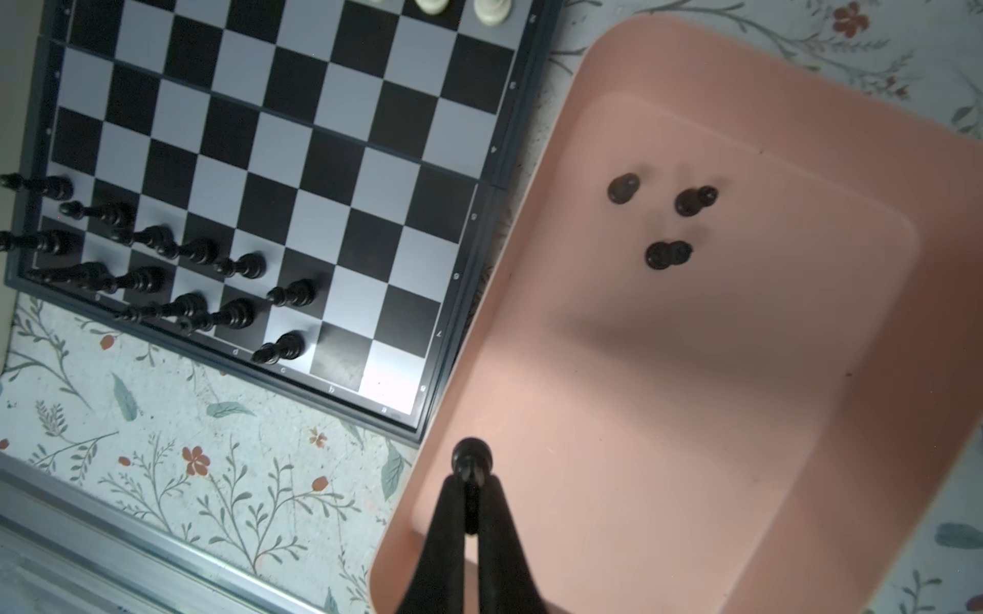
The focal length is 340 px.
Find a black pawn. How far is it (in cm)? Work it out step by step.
Position in the image: (250, 265)
Opposite edges: (217, 272), (264, 263)
Apparent size = √((264 − 217)² + (272 − 263)²) = 48 px
Real size ≈ 2.1 cm
Distance from the camera = focal length × real size ÷ apparent size = 340 × 2.1 ÷ 48 = 14.9 cm
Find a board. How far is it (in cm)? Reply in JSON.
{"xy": [305, 131], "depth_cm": 16.4}
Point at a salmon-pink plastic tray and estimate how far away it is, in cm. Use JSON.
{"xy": [725, 414], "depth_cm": 17.2}
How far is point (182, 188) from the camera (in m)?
0.173
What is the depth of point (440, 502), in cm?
8.0
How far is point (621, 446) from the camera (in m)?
0.178
